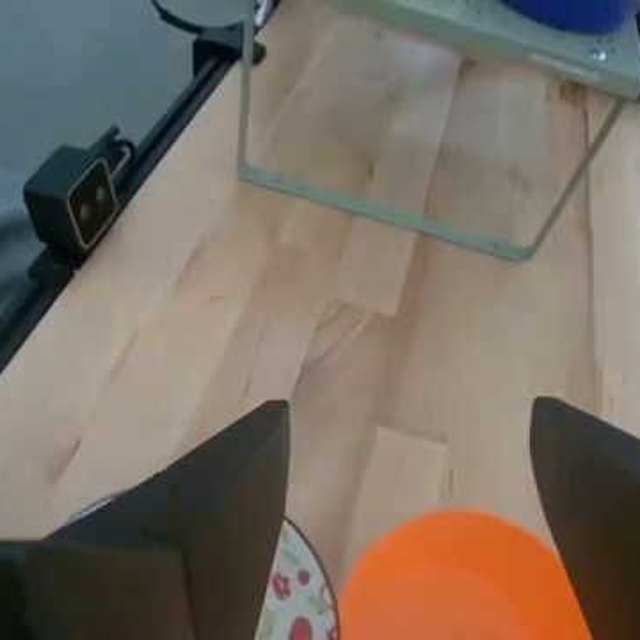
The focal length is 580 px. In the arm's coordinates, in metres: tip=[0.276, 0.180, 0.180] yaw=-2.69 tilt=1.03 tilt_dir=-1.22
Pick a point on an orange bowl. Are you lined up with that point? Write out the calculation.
Orange bowl: at (459, 578)
Going straight down, the gripper lands at: (324, 600)
Offset right in the picture: about 0.071 m
Offset up in the picture: about 0.023 m
Picture right, in the arm's axes = (cos(yaw), sin(yaw)) = (cos(-2.69), sin(-2.69)) = (-0.900, -0.436)
Picture up, in the arm's axes = (-sin(yaw), cos(yaw)) = (0.436, -0.900)
Move = offset right * picture right + offset up * picture up = 0.071 * (-0.900, -0.436) + 0.023 * (0.436, -0.900) = (-0.054, -0.052) m
Goal = tip + move = (0.276, 0.180) + (-0.054, -0.052) = (0.222, 0.128) m
Distance to move = sqrt((-0.054)^2 + (-0.052)^2) = 0.075 m
Lined up (within 0.02 m)? 0.075 >= 0.02, so no
